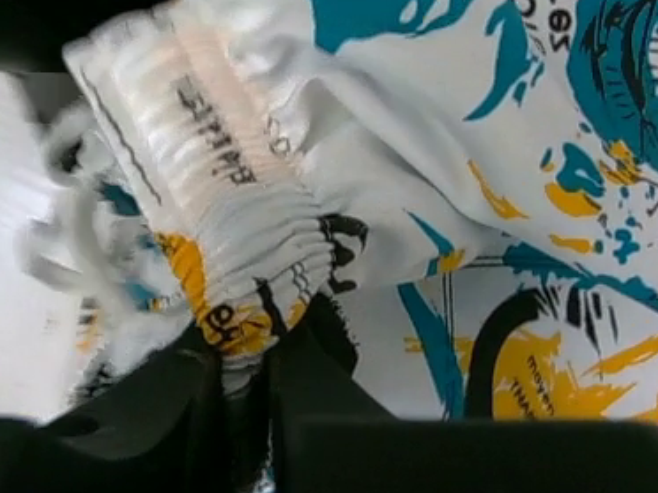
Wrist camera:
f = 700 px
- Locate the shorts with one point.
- (586, 55)
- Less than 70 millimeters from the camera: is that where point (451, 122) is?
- no
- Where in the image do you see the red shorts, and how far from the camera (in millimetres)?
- I'd need a view that shows the red shorts, and this one doesn't.
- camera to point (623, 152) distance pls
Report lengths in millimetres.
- Looks like 163 millimeters.
